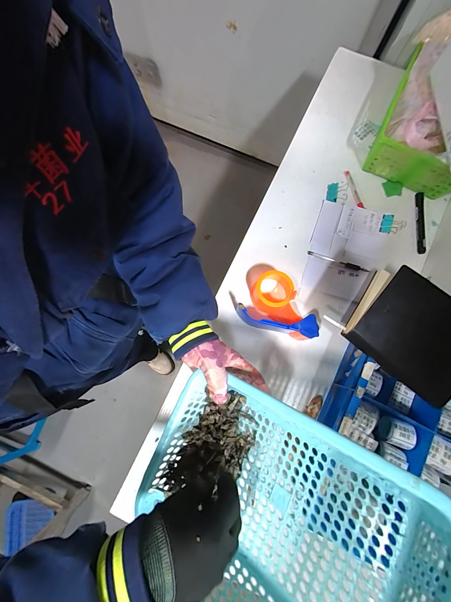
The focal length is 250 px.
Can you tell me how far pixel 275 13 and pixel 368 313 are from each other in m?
0.951

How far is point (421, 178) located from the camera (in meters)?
0.541

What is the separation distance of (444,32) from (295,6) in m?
0.380

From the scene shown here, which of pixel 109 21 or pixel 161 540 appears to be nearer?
pixel 109 21

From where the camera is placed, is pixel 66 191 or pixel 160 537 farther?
pixel 160 537

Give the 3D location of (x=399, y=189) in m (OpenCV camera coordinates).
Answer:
(0.411, -0.262, 0.589)

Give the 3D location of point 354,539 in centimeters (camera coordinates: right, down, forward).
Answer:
(13.4, 24.8, 26.1)

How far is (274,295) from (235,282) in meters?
0.088

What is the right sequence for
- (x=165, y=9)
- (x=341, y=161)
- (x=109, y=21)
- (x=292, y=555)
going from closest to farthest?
(x=109, y=21) → (x=292, y=555) → (x=341, y=161) → (x=165, y=9)

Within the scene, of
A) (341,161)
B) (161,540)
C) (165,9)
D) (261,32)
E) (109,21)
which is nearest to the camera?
(109,21)

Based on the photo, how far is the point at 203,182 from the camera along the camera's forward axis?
1560 mm

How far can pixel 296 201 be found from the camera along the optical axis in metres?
0.582

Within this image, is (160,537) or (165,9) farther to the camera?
(165,9)

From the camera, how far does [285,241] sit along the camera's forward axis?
0.567m

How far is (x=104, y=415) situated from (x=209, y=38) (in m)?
1.659

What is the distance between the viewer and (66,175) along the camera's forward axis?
0.530 ft

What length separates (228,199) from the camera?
155.3 cm

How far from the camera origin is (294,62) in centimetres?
90.1

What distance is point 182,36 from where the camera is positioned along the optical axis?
1.020 m

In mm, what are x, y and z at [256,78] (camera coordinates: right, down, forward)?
(127, -913, 1025)

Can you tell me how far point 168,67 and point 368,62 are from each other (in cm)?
94.8

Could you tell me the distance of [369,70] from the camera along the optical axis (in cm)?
66.6

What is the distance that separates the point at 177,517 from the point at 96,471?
1.207 meters
